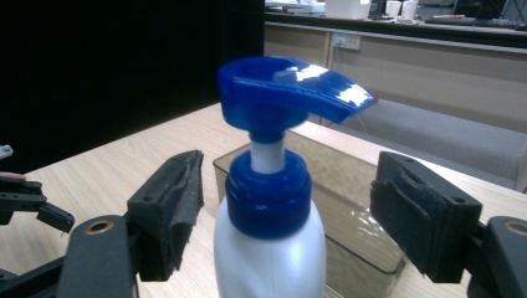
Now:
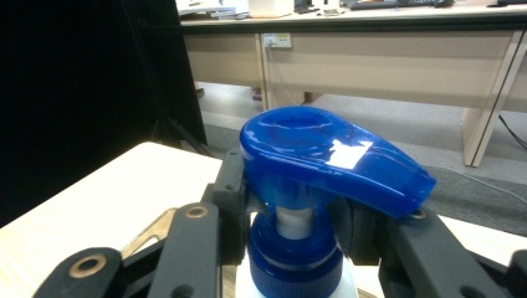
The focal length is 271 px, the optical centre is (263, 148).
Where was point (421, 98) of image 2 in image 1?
[481, 118]
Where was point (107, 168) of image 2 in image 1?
[207, 110]
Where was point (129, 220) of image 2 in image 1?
[231, 143]
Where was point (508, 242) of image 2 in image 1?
out of view
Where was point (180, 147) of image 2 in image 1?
hidden
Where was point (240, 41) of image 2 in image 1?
[310, 38]
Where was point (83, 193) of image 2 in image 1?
[192, 122]
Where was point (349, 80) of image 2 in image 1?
[410, 89]
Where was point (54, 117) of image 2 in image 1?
[146, 74]
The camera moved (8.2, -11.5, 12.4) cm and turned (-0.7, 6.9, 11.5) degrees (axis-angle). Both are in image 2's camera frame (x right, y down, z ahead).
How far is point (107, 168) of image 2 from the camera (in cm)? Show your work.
Same point in image 1: (207, 110)
Lens distortion: small
Corrected for the turn = (207, 110) rotated by (0.7, -6.9, -11.5) degrees = (165, 121)
Shift in x = 165 − 107 = 58 px
Pixels from centre = 165 − 263 = -98 px
Depth = (focal length × move right − pixels from centre × move ahead) / shift = (271 × 8.2 − (-98) × 12.4) / 58 = (2222.2 − (-1215.2)) / 58 = 3437.4 / 58 = 59.3 cm
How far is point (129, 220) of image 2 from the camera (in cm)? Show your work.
Same point in image 1: (231, 143)
Lens distortion: small
Corrected for the turn = (231, 143) rotated by (0.7, -6.9, -11.5) degrees = (197, 150)
Shift in y = 150 − 220 = -70 px
Pixels from centre = 150 − 148 = 2 px
Depth = (focal length × move down − pixels from centre × move ahead) / shift = (271 × (-11.5) − 2 × 12.4) / (-70) = (-3116.5 − 24.8) / (-70) = -3141.3 / (-70) = 44.9 cm
